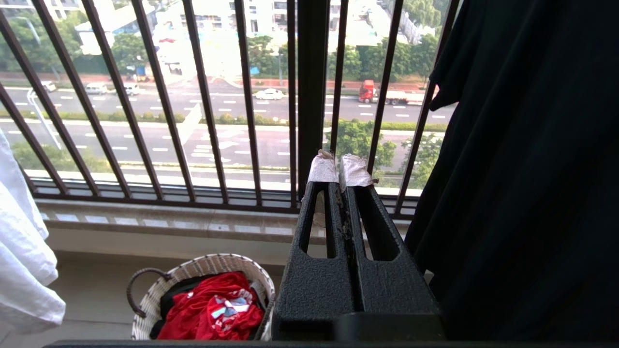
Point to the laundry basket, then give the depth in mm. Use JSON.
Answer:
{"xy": [193, 270], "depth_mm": 985}

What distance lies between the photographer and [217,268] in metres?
1.027
